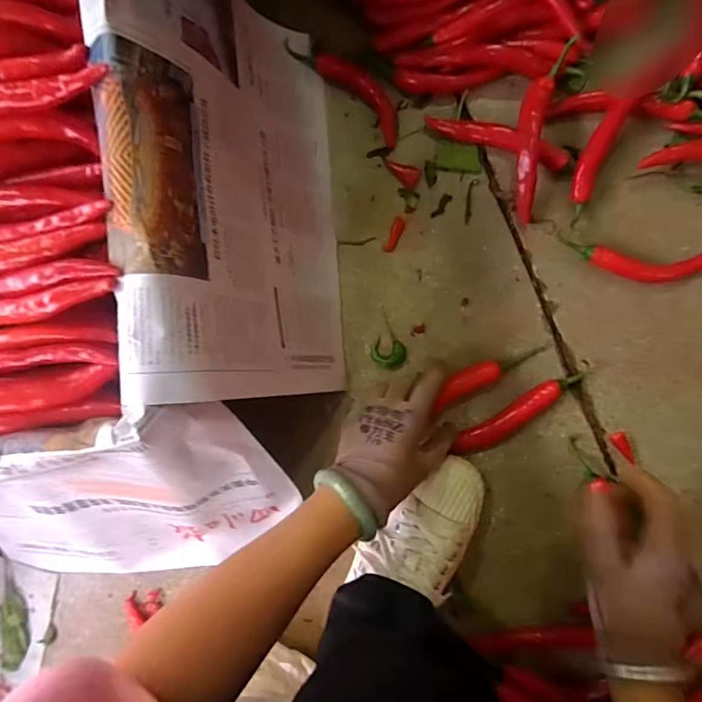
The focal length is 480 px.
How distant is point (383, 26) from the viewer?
48.1 centimetres

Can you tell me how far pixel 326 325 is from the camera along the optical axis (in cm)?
47.9

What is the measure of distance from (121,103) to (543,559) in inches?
20.40

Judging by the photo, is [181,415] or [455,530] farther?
[455,530]

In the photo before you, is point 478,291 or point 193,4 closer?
point 193,4

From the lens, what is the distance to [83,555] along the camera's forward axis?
519mm

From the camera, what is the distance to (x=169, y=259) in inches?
12.91

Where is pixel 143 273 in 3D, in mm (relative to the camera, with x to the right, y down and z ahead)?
(-141, -52, 322)

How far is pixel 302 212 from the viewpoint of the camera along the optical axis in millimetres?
474

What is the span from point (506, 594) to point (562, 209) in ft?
1.24

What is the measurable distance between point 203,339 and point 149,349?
36 millimetres

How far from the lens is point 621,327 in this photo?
45.2 cm

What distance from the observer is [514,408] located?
1.501 ft

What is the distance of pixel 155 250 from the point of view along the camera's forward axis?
32.3 cm

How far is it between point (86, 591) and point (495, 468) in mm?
479

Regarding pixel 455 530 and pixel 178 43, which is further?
pixel 455 530

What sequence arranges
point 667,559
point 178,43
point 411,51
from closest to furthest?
point 667,559 → point 178,43 → point 411,51

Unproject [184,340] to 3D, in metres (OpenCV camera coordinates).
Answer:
(-0.116, -0.007, 0.329)

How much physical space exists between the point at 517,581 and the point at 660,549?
171 mm

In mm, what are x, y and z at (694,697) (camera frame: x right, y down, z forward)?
(312, 315, 432)

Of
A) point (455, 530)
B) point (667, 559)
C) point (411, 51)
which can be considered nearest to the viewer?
point (667, 559)

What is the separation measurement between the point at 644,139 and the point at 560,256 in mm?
132

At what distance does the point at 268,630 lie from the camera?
321mm
